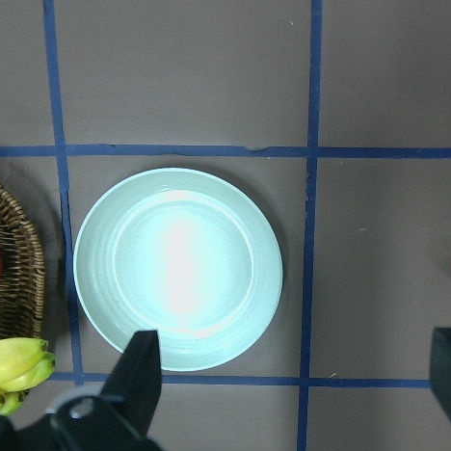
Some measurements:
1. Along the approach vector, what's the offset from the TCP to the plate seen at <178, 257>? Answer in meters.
Looks like 0.275 meters.
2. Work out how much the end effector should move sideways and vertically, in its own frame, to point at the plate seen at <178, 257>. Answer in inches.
Shift 3.9 inches to the left and 1.8 inches down.
